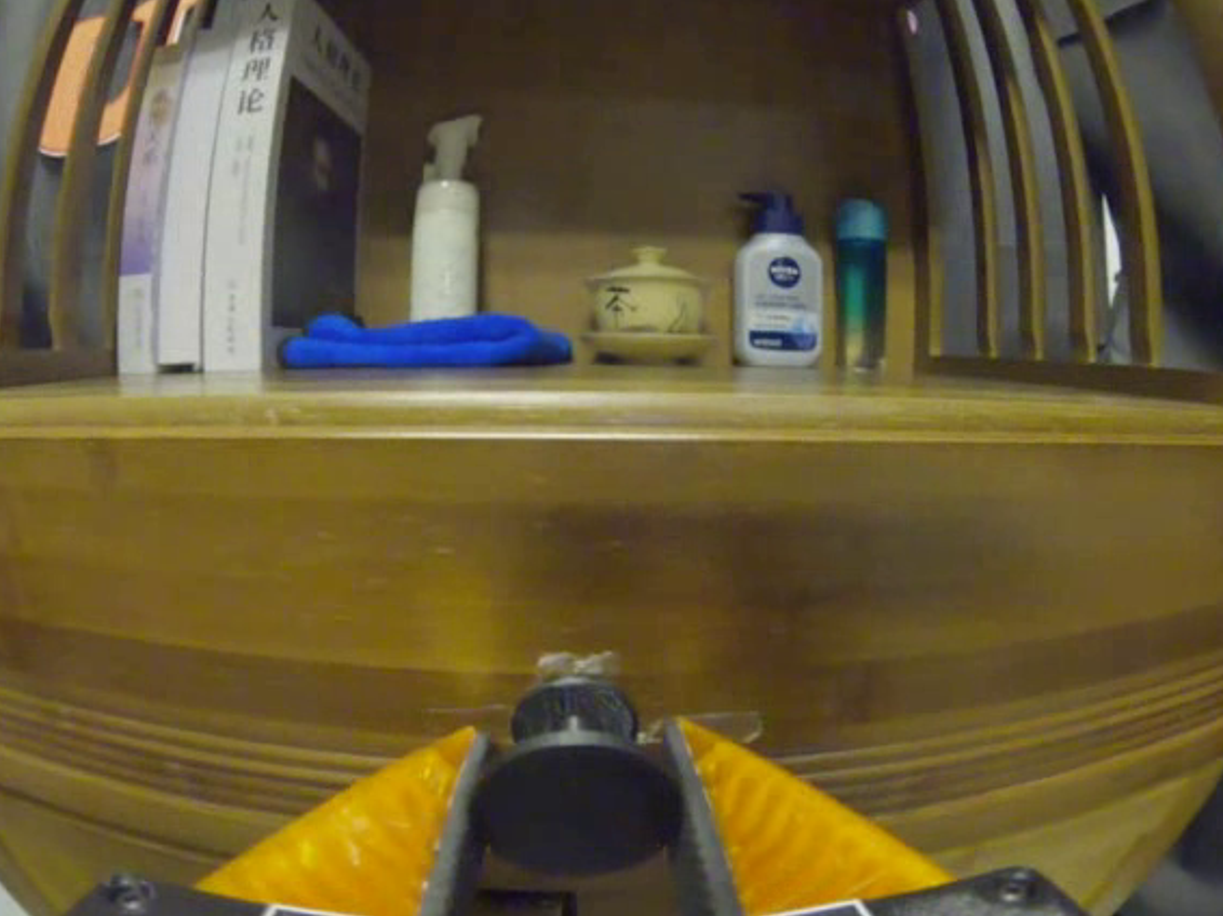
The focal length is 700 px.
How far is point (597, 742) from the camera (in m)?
0.109
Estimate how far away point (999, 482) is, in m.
0.137
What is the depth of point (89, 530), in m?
0.135
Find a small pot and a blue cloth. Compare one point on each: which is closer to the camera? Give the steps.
Small pot: at (651, 294), depth ≈ 40.0 cm
Blue cloth: at (487, 338), depth ≈ 34.4 cm
Comparison: 34.4 < 40.0
Closer to the camera: blue cloth
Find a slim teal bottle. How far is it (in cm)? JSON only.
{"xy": [863, 219], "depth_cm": 43.6}
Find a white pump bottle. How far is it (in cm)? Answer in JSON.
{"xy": [448, 204], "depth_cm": 42.1}
